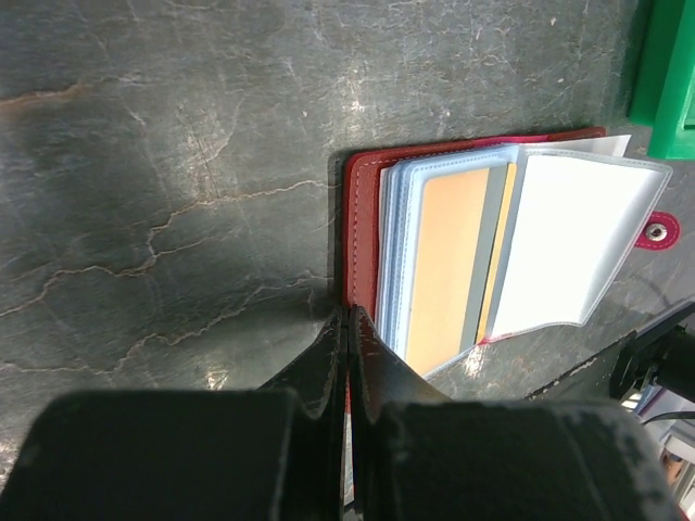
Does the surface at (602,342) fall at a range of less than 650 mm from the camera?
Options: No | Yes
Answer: Yes
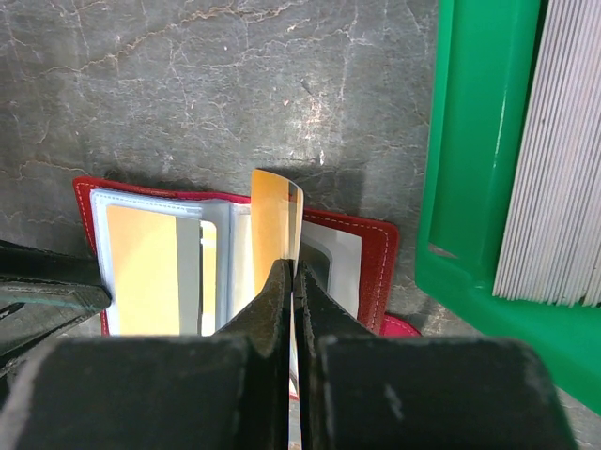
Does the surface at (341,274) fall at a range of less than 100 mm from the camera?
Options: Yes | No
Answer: No
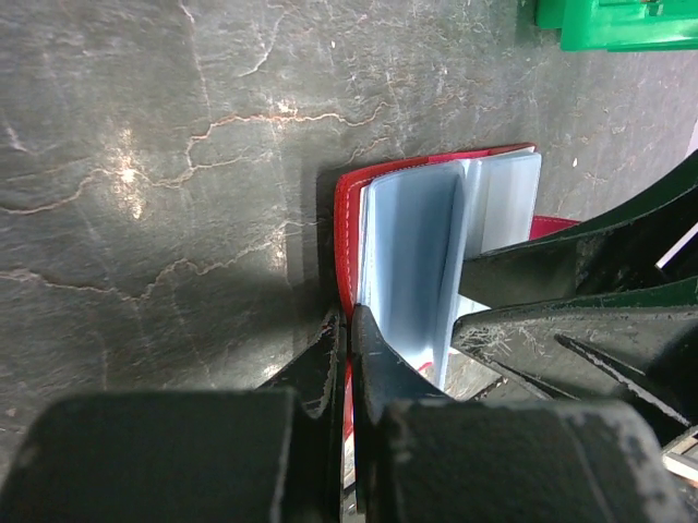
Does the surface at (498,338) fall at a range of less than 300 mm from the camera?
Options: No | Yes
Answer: Yes
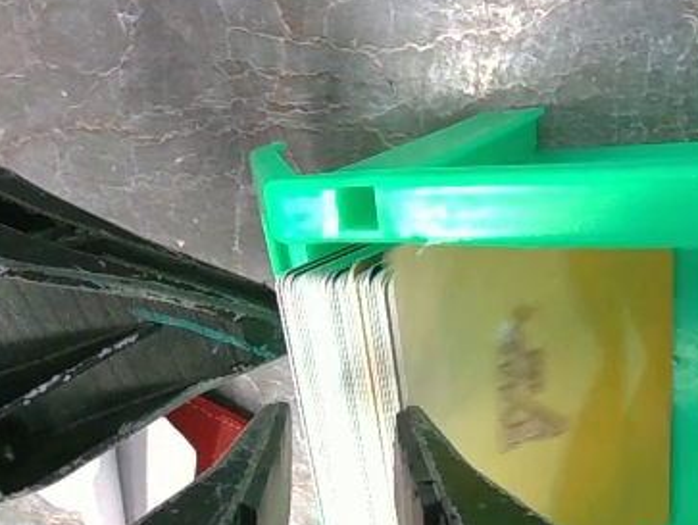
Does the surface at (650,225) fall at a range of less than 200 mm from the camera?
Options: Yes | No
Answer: Yes
